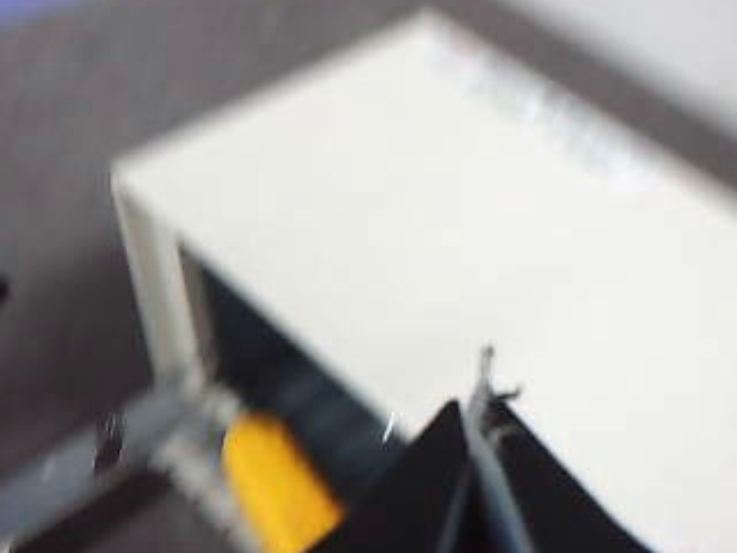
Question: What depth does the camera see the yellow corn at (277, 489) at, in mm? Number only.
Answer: 486

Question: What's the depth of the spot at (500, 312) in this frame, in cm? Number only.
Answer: 42.5

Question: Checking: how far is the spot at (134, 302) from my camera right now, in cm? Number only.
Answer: 69.6

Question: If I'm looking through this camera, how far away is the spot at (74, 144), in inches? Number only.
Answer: 31.6

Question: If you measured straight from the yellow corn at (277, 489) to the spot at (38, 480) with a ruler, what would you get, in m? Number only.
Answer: 0.185

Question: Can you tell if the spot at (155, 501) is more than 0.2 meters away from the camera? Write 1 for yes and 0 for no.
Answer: 1

